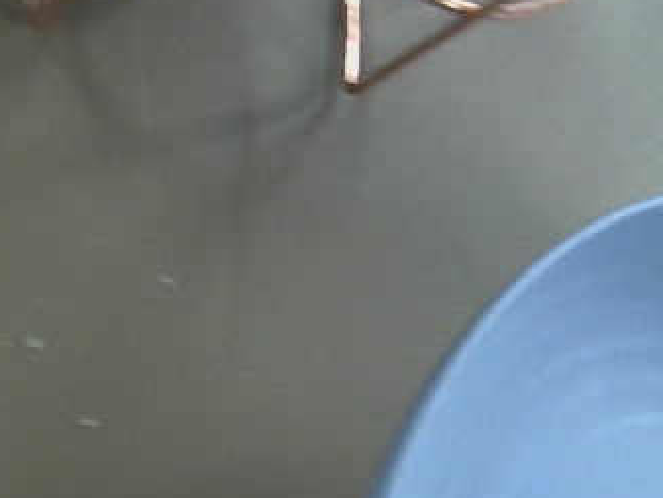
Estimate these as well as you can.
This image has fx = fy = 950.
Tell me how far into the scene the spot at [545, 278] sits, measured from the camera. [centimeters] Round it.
18 cm
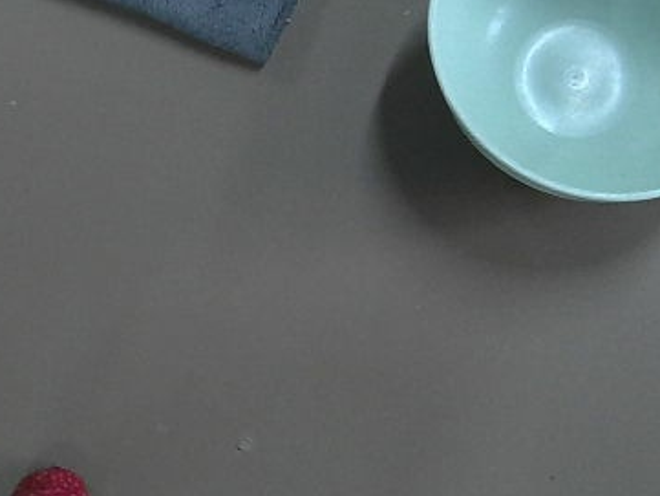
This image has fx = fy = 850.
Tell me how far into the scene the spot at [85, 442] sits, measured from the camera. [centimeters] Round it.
35 cm
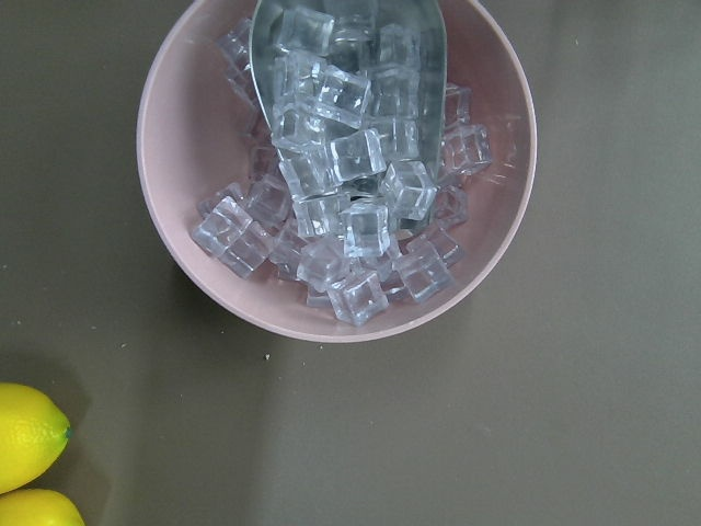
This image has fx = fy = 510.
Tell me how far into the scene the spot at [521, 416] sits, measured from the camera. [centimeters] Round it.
35 cm
